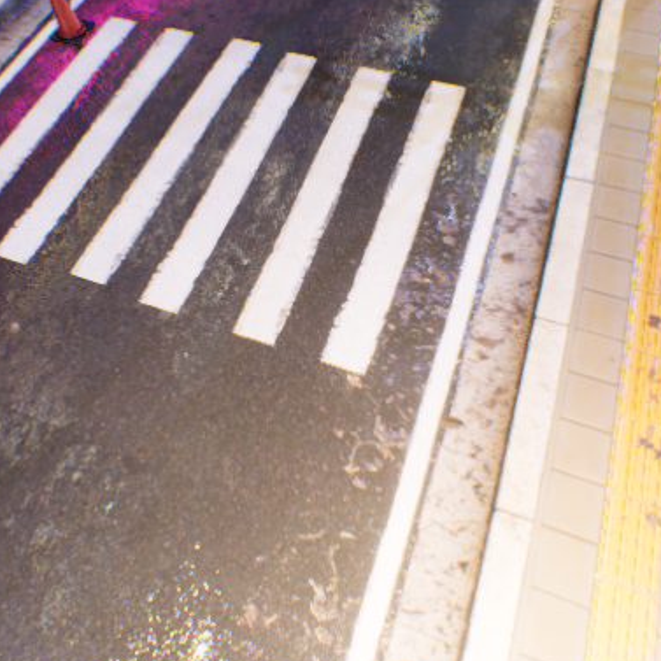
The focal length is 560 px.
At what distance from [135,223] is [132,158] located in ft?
2.57

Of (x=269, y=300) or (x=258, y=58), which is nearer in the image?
(x=269, y=300)

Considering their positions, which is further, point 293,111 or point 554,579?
point 293,111

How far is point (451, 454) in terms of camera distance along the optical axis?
3.87m

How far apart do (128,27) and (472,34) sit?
379cm

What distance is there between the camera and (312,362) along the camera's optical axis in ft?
13.8

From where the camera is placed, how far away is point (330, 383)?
13.5 ft

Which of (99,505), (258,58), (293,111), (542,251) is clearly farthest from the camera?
(258,58)

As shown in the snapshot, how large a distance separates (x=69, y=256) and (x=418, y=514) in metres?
3.46

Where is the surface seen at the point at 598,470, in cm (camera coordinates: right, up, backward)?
(166, -85, -360)

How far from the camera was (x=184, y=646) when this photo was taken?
3.45m

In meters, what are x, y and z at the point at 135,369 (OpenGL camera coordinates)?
(-1.47, -0.27, -4.22)

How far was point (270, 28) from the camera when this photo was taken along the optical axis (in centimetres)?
592

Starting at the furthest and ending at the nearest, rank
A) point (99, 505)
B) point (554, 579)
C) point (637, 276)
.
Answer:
point (637, 276) > point (99, 505) > point (554, 579)

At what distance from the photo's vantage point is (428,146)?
5.09m

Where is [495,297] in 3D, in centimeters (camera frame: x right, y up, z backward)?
(127, 28, -438)

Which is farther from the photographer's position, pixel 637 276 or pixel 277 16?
pixel 277 16

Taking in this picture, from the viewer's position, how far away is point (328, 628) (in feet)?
11.4

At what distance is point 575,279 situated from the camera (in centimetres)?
419

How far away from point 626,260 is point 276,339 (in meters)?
2.71

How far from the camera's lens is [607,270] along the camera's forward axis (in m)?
4.22

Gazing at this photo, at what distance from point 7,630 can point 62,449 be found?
1.09m

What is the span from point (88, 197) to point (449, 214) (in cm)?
323
